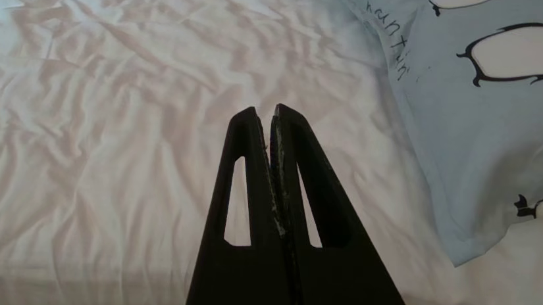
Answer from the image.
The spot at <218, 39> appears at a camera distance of 63.2 cm.
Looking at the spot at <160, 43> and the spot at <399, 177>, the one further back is the spot at <160, 43>.
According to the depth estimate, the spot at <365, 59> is 60.4 cm from the camera.
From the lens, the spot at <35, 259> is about 39.1 cm away.
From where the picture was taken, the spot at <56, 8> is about 68.5 cm away.
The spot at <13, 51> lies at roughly 58.6 cm from the camera.
